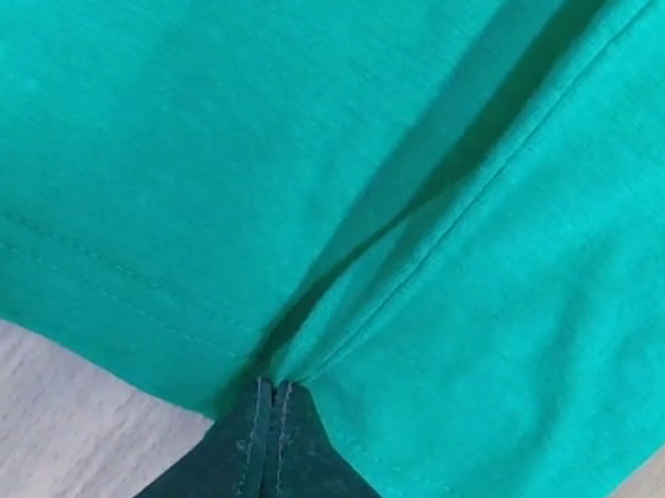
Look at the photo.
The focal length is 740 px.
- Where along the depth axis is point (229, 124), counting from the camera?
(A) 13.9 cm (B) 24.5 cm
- (A) 13.9 cm
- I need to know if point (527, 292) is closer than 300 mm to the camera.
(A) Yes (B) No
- (A) Yes
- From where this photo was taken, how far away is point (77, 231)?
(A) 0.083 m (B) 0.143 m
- (B) 0.143 m
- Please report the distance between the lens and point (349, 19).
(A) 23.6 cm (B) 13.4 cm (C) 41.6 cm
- (B) 13.4 cm
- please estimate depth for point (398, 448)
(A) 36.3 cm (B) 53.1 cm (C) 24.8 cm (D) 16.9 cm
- (D) 16.9 cm
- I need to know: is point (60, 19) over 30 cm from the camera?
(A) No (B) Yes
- (A) No
